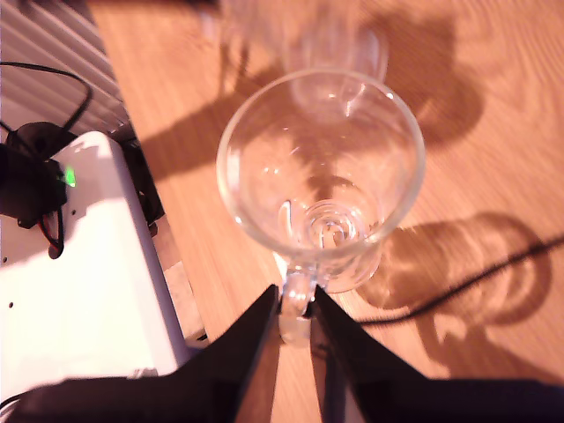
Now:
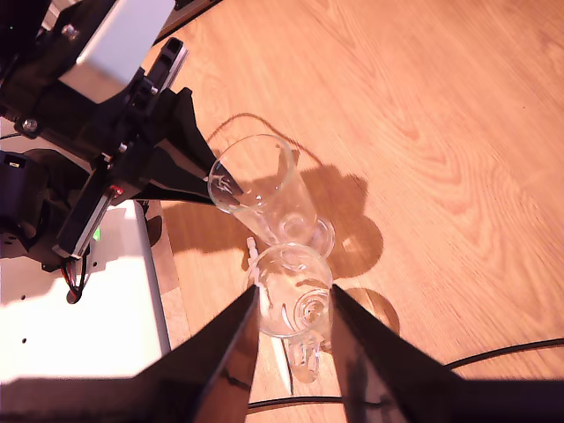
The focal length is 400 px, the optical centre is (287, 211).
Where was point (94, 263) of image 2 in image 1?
[73, 212]
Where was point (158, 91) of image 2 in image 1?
out of view
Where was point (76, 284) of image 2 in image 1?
[55, 236]
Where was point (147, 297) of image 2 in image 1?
[134, 241]
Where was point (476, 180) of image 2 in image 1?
[516, 31]
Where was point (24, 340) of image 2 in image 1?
[10, 304]
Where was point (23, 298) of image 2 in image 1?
[5, 260]
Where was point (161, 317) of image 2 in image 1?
[153, 261]
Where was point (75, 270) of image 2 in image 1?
[53, 221]
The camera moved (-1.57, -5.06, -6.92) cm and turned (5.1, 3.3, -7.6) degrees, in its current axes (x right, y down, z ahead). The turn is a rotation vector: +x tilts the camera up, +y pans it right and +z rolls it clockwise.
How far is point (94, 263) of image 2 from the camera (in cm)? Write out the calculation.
Match in image 1: (73, 212)
Lens distortion: small
With the camera's turn undone = (73, 212) rotated by (-5.1, -3.3, 7.6) degrees = (42, 217)
Parallax in x = 42 − 94 = -52 px
Pixels from centre = 42 − 287 = -245 px
Depth = (focal length × move right − pixels from centre × move ahead) / parallax = (400 × (-1.57) − (-245) × (-6.92)) / (-52) = (-628 − 1695.4) / (-52) = -2323.4 / (-52) = 44.7 cm
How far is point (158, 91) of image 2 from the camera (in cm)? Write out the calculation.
Match in image 1: out of view, so can't triangulate
Estimated depth ≈ 26.4 cm
